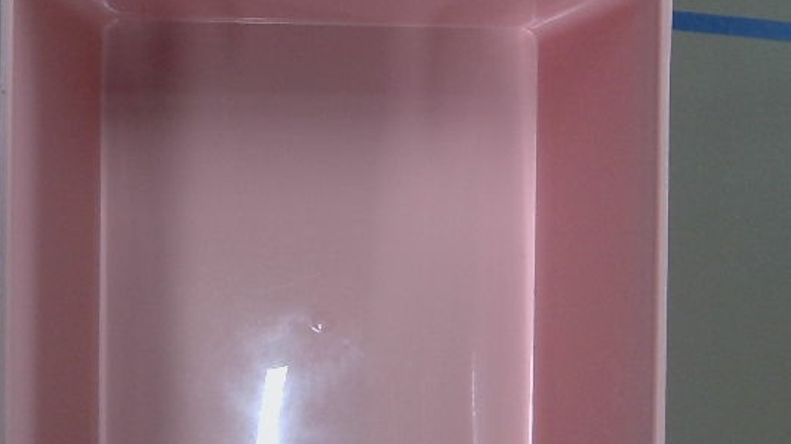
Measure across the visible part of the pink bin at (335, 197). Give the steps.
Actual span ≈ 24.6 cm
Edges: (2, 219), (664, 223)
Span in pixels = sqrt((664 - 2)^2 + (223 - 219)^2) = 662 px
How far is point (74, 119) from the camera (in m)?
0.306
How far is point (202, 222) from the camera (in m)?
0.346
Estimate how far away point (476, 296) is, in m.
0.356
